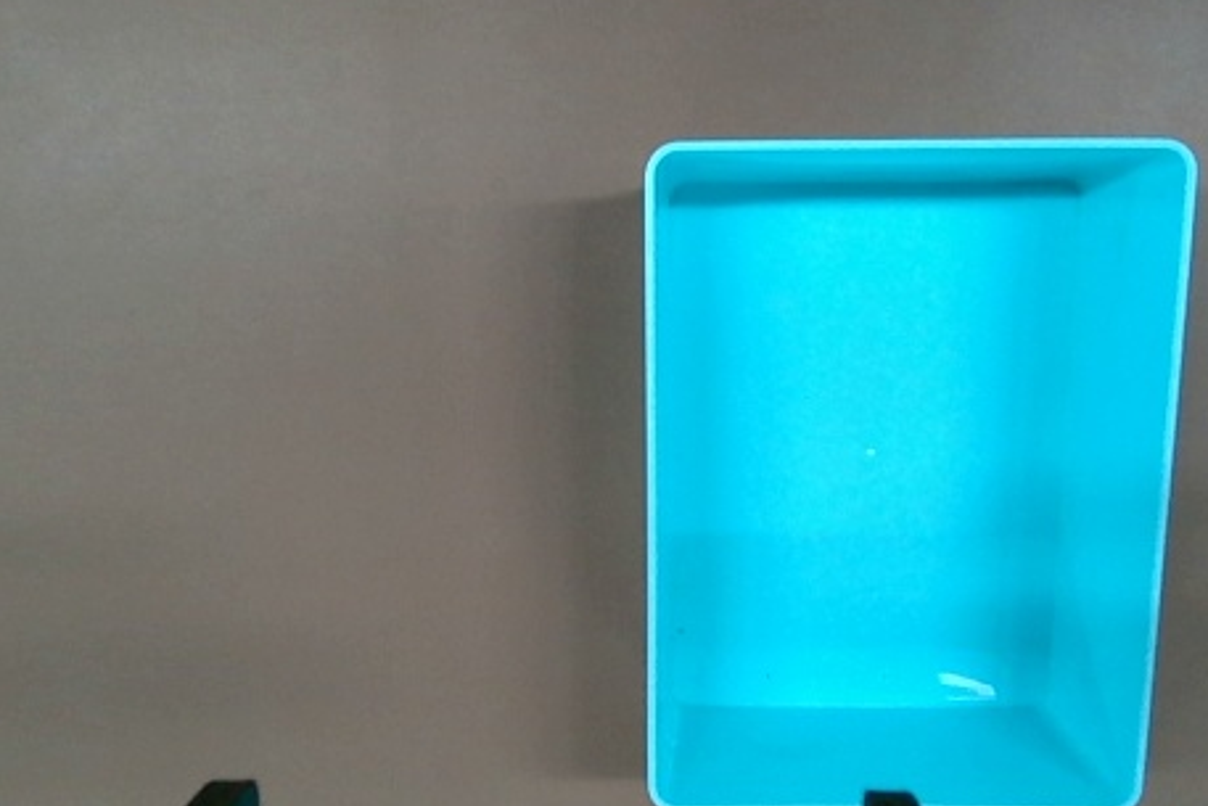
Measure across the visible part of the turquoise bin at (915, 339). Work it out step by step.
True size ≈ 25.7 cm
Edge pixels: (648, 478), (1169, 478)
Apparent size = 1169 - 648 = 521 px
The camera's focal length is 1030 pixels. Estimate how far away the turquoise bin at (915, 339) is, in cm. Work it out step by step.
Depth = focal length · true size / apparent size = 1030 · 25.7 / 521 = 50.8 cm
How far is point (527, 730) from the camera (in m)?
0.595
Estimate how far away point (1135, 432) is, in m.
0.482
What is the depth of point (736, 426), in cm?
55.9
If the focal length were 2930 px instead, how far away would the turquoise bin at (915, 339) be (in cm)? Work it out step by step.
Depth = focal length · true size / apparent size = 2930 · 25.7 / 521 = 144.5 cm
